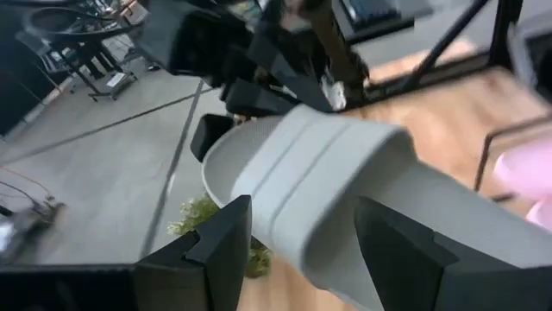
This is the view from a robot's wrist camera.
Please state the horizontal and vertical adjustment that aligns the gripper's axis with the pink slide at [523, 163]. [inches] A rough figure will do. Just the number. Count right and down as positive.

[13, 3]

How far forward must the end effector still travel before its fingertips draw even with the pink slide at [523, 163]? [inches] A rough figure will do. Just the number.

11

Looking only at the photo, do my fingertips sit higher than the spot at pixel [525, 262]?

yes

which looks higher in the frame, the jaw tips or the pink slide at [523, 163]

the pink slide at [523, 163]

